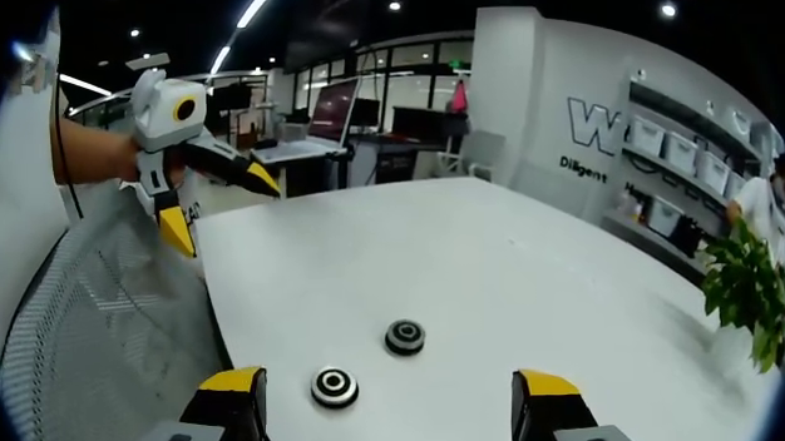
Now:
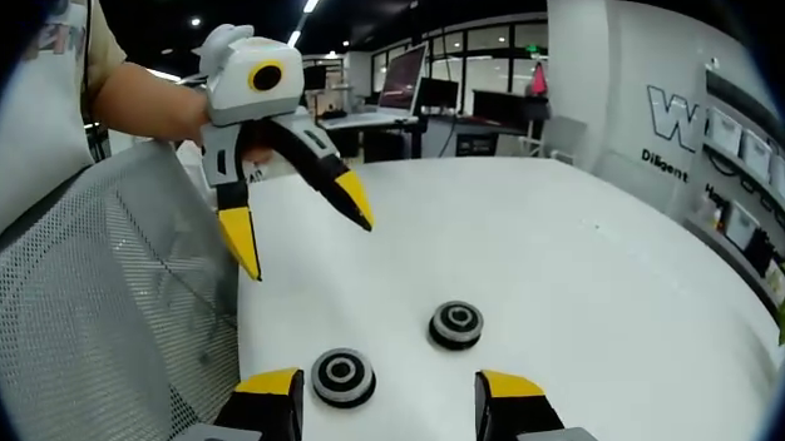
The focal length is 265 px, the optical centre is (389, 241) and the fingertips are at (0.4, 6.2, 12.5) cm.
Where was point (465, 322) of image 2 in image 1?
[412, 335]
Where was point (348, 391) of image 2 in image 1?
[340, 395]
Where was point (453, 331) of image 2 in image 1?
[404, 342]
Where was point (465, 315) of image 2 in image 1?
[411, 329]
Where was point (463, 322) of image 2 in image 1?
[410, 335]
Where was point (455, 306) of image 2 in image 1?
[403, 323]
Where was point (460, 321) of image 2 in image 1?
[408, 334]
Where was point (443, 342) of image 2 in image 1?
[397, 350]
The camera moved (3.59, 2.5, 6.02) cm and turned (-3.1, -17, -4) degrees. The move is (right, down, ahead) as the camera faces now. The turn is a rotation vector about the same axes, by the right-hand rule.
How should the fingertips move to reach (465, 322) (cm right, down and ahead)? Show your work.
Same point in image 1: (412, 335)
Lens distortion: too large to triangulate
Depth ~ 19.5 cm
Right of the camera ~ 6.0 cm
Down from the camera ~ 6.3 cm
Offset = (right, down, depth) - fingertips = (6.0, 6.3, 19.5) - (0.4, 6.2, 12.5) = (5.6, 0.1, 7.0) cm
If I closed now, would that point be between the fingertips? no
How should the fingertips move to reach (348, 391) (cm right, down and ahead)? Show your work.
Same point in image 1: (340, 395)
Lens distortion: too large to triangulate
Depth ~ 14.4 cm
Right of the camera ~ -2.5 cm
Down from the camera ~ 9.2 cm
Offset = (right, down, depth) - fingertips = (-2.5, 9.2, 14.4) - (0.4, 6.2, 12.5) = (-2.9, 3.0, 1.9) cm
If I closed now, would that point be between the fingertips? no
